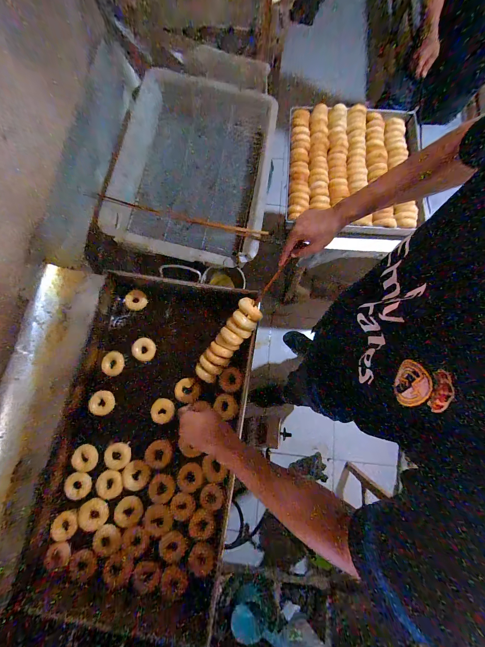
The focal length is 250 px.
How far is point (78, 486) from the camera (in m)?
0.679
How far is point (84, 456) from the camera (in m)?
0.706
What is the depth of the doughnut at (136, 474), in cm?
72.6
